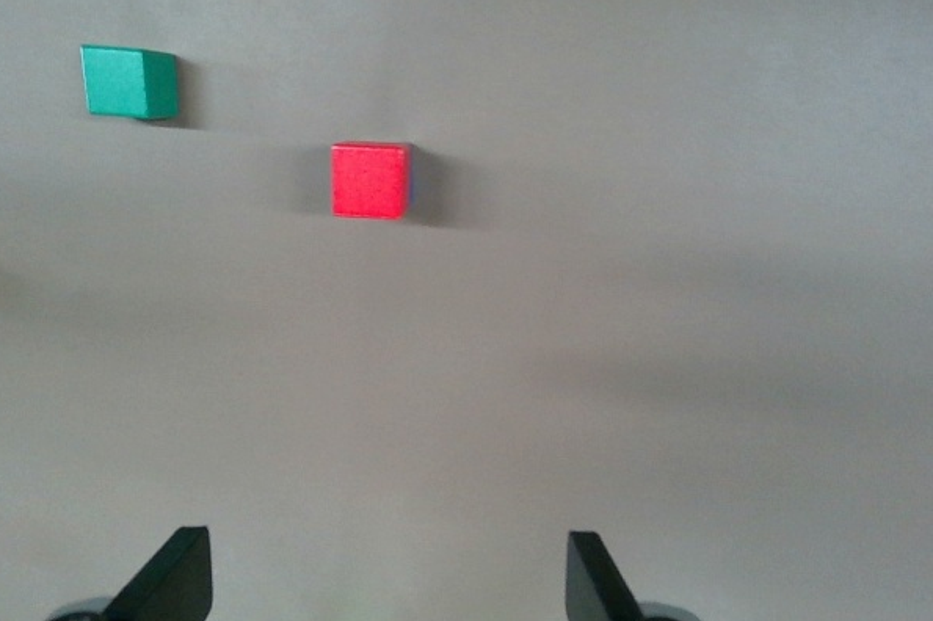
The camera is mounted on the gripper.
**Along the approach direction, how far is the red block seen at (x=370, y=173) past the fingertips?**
Depth-wise, along the approach, the red block seen at (x=370, y=173) lies in front of the fingers by 11.6in.

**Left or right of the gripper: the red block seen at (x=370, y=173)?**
With respect to the fingers, the red block seen at (x=370, y=173) is located on the left.

